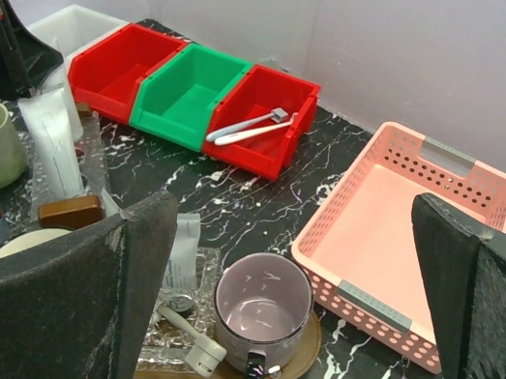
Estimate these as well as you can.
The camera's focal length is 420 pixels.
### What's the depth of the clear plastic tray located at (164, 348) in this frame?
The clear plastic tray located at (164, 348) sits about 341 millimeters away.

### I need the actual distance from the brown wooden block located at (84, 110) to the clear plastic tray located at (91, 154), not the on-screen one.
Around 78 millimeters, point to point.

